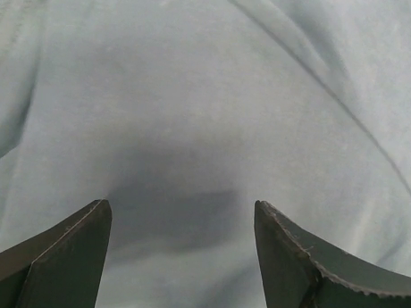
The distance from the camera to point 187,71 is 0.159 m.
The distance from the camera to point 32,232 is 0.159 m.
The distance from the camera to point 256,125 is 0.171 m.
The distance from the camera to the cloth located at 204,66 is 0.160 m.
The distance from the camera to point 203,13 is 0.155 m.
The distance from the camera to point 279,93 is 0.170 m.
